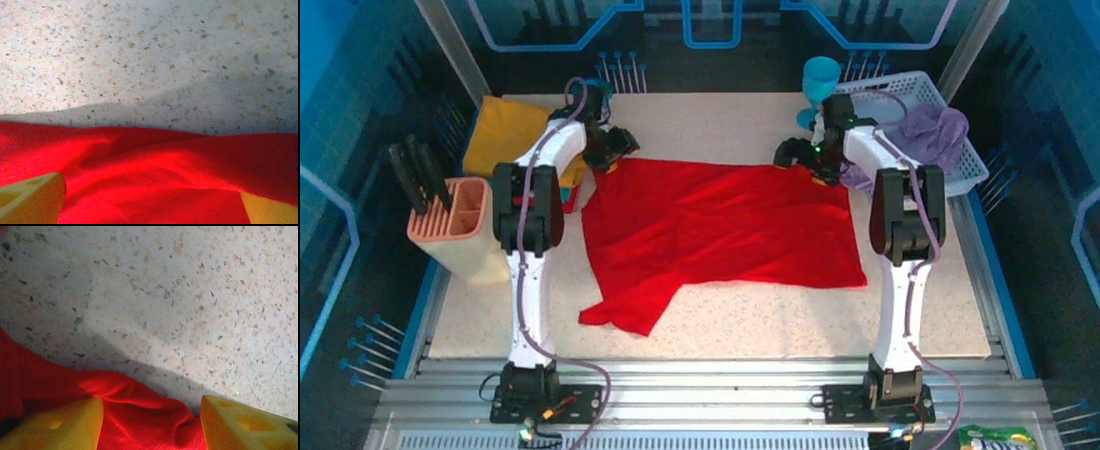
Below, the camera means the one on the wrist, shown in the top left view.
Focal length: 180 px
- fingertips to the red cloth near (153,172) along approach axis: 0.012 m
